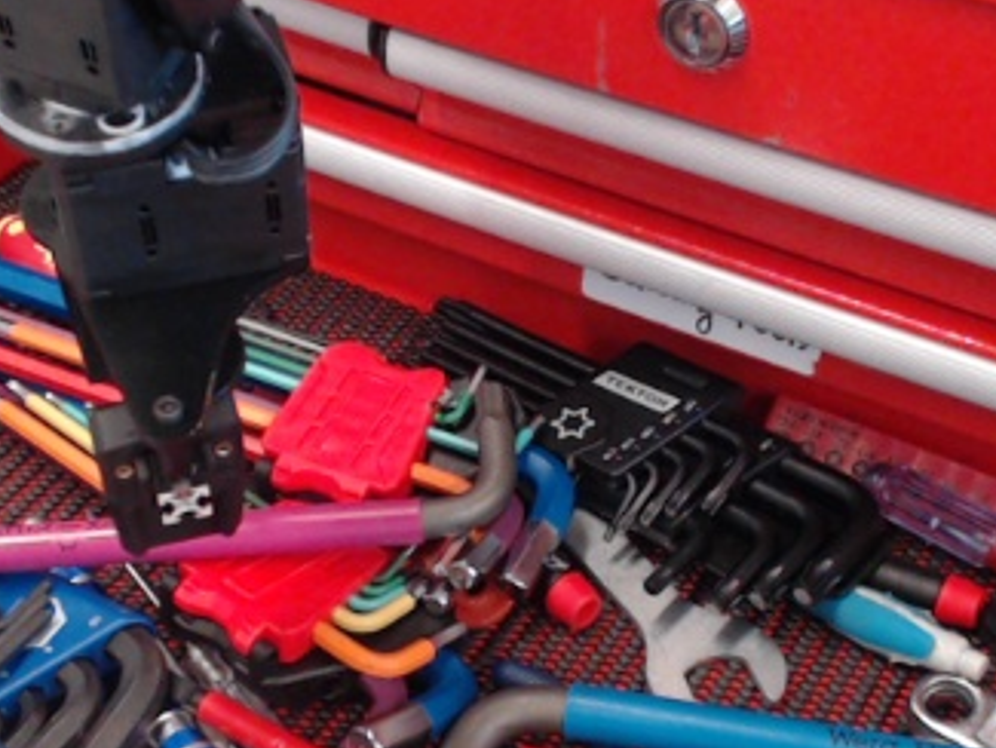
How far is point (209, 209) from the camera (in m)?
0.349
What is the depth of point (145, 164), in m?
0.335
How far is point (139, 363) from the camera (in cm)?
35.1
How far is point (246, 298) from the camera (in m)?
0.362
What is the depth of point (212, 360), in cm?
35.3
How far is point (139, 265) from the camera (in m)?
0.355
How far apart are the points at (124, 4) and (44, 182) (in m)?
0.101
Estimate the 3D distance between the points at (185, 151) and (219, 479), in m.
0.069
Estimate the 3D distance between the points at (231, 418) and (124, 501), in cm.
2.8
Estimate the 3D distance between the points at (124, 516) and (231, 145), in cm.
8.0
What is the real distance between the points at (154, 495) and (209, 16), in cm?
9.8
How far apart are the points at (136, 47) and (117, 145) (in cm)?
1.8
